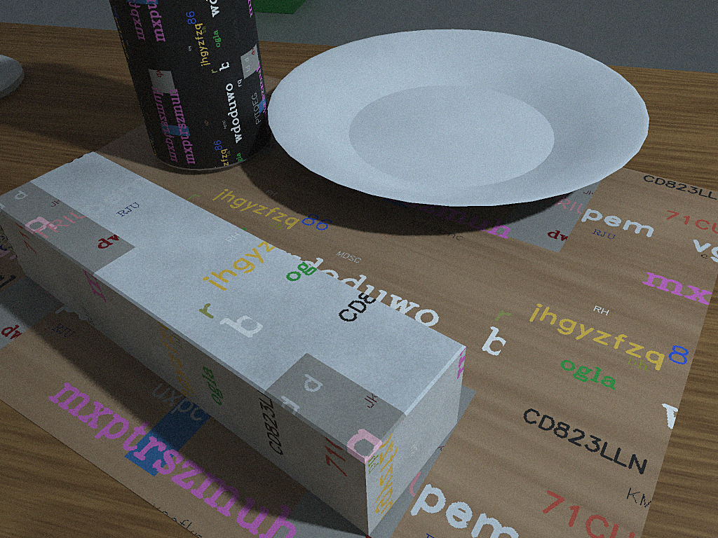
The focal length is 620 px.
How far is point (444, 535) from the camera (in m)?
0.178
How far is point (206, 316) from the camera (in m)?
0.191
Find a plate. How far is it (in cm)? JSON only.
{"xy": [458, 118], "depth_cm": 35.5}
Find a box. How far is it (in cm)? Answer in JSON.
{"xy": [244, 330], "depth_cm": 18.6}
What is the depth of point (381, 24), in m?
2.781
